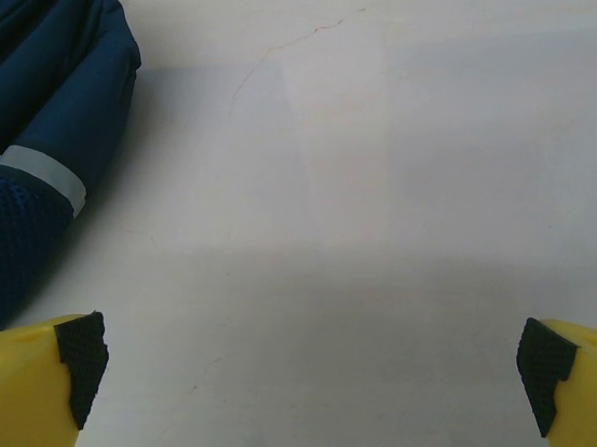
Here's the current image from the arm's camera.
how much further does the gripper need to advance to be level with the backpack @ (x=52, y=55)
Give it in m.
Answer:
0.140 meters more.
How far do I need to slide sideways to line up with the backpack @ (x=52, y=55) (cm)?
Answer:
12.6 centimeters left to line up with the backpack @ (x=52, y=55).
